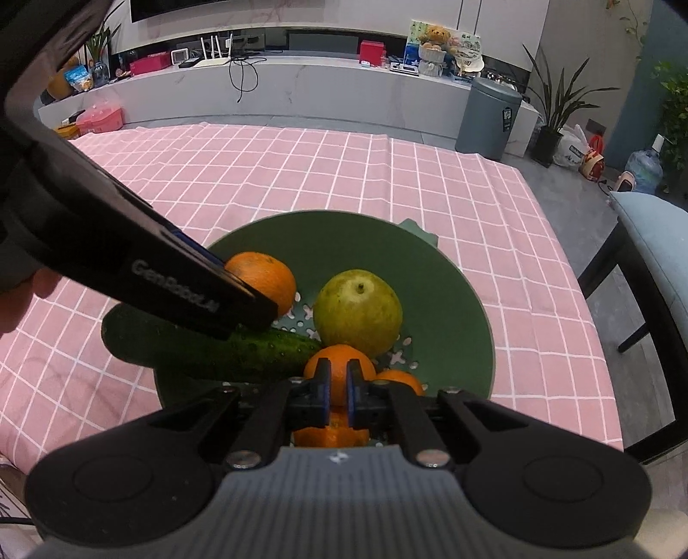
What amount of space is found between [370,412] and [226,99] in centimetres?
186.1

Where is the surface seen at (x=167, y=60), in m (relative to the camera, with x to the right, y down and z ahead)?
(-1.110, -1.469, 1.439)

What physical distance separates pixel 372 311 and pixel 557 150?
2.013 metres

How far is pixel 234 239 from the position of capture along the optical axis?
20.4cm

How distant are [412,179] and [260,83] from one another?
145.7 cm

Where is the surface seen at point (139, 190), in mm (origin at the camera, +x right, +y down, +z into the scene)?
(-270, -133, 356)

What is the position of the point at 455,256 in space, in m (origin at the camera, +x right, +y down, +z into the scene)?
(0.116, -0.034, 0.313)

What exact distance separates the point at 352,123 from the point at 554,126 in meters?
1.191

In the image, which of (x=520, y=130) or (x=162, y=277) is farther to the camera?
(x=520, y=130)

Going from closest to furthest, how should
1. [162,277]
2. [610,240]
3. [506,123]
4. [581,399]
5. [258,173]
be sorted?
[162,277] < [581,399] < [258,173] < [610,240] < [506,123]

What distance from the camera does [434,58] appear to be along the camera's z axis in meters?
1.300

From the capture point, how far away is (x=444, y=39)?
49.07 inches

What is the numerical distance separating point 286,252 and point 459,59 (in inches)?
68.55

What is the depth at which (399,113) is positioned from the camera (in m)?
1.462

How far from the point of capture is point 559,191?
135.0cm

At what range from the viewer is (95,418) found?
0.176m

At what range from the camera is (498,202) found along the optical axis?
0.393 metres

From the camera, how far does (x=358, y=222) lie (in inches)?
9.03

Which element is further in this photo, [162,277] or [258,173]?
[258,173]

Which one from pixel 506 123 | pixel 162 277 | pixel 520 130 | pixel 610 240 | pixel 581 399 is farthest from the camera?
pixel 520 130

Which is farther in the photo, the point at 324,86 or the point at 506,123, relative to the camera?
the point at 324,86

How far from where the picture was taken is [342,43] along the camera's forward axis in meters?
1.425

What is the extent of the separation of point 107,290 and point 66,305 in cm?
26.7
